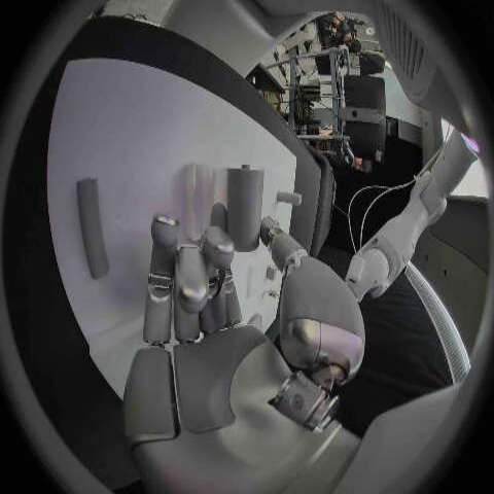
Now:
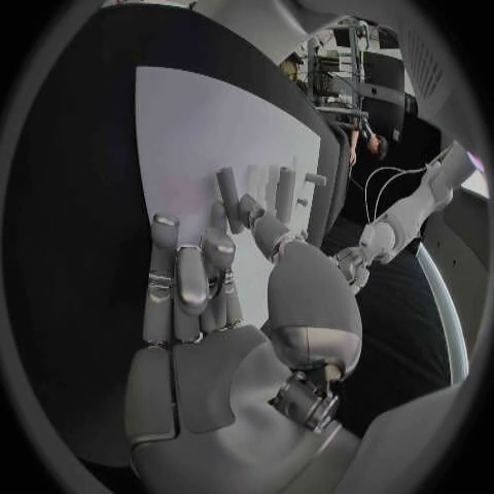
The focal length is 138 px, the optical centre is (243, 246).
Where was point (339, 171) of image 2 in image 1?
[321, 196]
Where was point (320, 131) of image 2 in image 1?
[295, 149]
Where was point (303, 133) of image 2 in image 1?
[271, 145]
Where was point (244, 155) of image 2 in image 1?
[170, 164]
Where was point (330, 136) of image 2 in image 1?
[308, 157]
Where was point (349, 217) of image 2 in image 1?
[334, 245]
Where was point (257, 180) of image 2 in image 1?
[195, 199]
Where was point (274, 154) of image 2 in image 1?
[223, 165]
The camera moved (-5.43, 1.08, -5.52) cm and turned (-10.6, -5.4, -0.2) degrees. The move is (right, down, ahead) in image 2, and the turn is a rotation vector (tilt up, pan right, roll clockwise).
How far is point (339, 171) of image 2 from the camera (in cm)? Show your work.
In image 1: (321, 196)
Lens distortion: too large to triangulate
Depth by eye ≈ 79.2 cm
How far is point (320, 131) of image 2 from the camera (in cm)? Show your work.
In image 1: (295, 149)
Lens distortion: too large to triangulate
Depth by eye ≈ 29.7 cm
